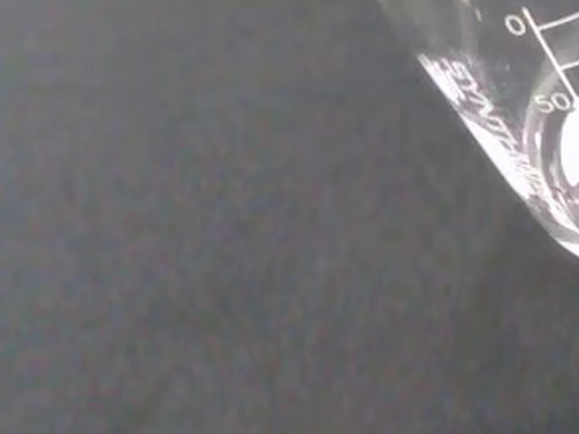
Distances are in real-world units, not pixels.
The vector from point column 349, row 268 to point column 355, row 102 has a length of 48 millimeters.
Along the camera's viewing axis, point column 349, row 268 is 255 millimeters out.
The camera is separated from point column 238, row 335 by 262 millimeters.
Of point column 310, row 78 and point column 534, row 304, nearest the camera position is point column 534, row 304.
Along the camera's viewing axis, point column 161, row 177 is 308 millimeters out.
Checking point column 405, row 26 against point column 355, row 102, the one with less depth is point column 405, row 26.
